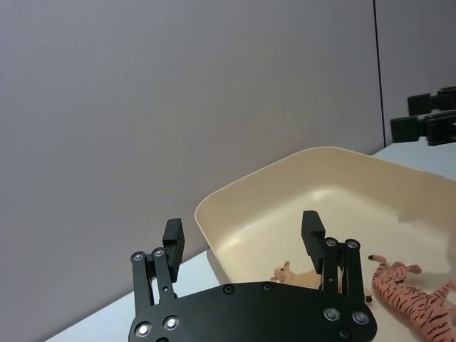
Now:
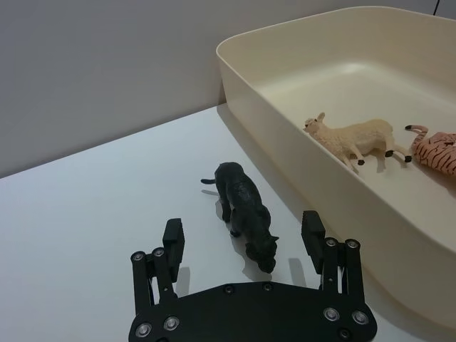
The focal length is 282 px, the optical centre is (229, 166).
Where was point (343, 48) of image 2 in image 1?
[307, 179]
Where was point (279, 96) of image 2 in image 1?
[259, 234]
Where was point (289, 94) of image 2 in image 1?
[267, 230]
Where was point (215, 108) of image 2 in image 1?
[204, 254]
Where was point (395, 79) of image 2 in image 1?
[357, 201]
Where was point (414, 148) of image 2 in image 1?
[373, 286]
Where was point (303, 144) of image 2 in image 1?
hidden
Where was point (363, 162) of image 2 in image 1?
hidden
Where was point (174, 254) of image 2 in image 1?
on the gripper
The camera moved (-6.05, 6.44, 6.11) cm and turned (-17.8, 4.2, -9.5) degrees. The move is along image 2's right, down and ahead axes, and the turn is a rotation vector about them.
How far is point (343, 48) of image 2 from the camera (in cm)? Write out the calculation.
Match in image 1: (307, 179)
Lens distortion: small
Corrected for the turn = (307, 179) rotated by (17.8, -4.2, 9.5) degrees = (291, 102)
Disparity in y = 102 − 48 = 54 px
Pixels from centre = 102 − 166 = -64 px
Depth = (focal length × move down − pixels from centre × move ahead) / disparity = (282 × 6.44 − (-64) × 6.11) / 54 = (1816.08 − (-391.04)) / 54 = 2207.12 / 54 = 40.9 cm
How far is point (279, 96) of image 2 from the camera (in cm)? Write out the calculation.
Match in image 1: (259, 234)
Lens distortion: small
Corrected for the turn = (259, 234) rotated by (17.8, -4.2, 9.5) degrees = (234, 148)
Disparity in y = 148 − 96 = 52 px
Pixels from centre = 148 − 166 = -18 px
Depth = (focal length × move down − pixels from centre × move ahead) / disparity = (282 × 6.44 − (-18) × 6.11) / 52 = (1816.08 − (-109.98)) / 52 = 1926.06 / 52 = 37.0 cm
